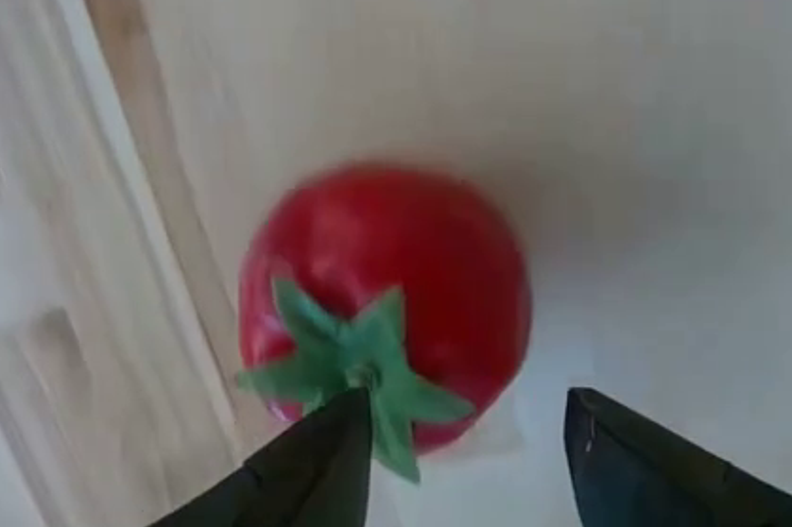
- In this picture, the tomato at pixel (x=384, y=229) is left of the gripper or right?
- left
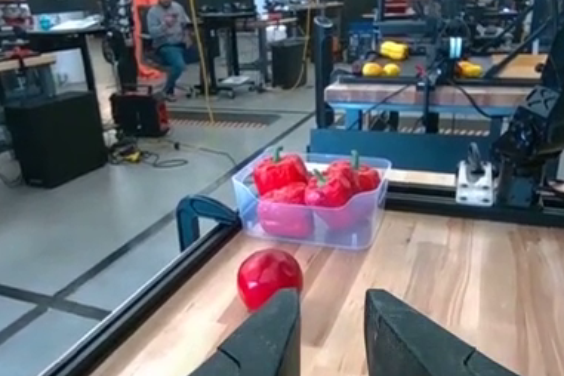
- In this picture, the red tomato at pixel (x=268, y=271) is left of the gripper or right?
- left
